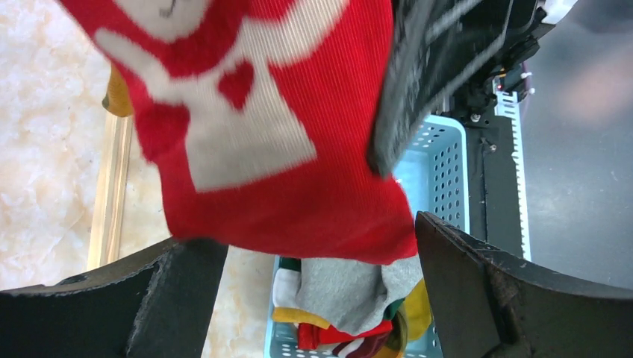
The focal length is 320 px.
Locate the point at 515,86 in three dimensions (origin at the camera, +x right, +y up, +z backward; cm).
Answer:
(32.0, 15.2, -52.8)

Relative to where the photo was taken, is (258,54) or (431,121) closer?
(258,54)

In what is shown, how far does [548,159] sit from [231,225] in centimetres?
56.0

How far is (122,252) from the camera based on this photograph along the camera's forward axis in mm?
384

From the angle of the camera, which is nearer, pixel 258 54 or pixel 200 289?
pixel 258 54

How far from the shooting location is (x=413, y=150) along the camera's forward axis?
18.26 inches

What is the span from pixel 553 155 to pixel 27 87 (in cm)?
76.2

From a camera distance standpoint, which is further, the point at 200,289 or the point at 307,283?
the point at 307,283

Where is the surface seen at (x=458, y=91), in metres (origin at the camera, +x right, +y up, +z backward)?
(0.213, 0.136, -0.499)

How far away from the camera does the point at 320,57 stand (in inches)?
2.68

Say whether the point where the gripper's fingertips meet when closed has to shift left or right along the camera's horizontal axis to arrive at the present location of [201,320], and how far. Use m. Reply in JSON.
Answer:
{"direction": "left", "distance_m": 0.043}

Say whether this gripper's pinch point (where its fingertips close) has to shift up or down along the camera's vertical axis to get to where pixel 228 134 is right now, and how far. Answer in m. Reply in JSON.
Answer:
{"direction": "up", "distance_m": 0.030}

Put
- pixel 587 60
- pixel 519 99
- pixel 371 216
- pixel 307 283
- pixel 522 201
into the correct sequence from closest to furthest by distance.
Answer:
pixel 371 216 → pixel 307 283 → pixel 522 201 → pixel 519 99 → pixel 587 60

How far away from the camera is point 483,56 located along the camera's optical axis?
110 mm

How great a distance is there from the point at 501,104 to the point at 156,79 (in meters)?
0.555

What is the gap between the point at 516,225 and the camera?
1.501ft

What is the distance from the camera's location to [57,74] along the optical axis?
432mm

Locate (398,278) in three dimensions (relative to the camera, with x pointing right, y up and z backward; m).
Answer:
(0.076, -0.098, -0.318)

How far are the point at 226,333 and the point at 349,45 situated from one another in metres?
0.390

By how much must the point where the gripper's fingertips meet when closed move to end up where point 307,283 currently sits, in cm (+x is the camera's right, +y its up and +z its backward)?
(-1.3, -7.6, -14.5)

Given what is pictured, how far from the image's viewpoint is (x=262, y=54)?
0.222ft

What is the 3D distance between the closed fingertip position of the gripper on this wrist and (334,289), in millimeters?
182

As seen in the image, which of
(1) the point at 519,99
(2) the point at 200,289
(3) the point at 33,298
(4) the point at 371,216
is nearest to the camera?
(3) the point at 33,298

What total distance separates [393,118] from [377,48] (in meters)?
0.016

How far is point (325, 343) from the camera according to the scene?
1.113 feet

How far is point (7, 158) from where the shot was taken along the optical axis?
39.5 centimetres

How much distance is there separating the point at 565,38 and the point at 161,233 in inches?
28.81
